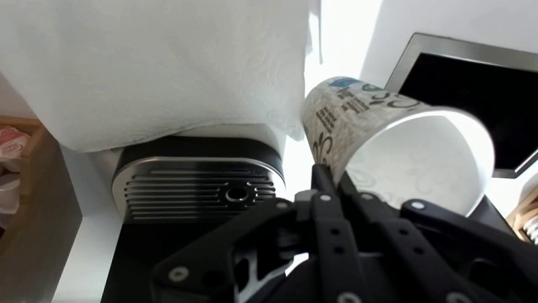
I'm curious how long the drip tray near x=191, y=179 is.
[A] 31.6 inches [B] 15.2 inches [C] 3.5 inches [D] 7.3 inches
[D] 7.3 inches
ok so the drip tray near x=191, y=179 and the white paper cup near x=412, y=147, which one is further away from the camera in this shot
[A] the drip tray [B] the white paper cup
[A] the drip tray
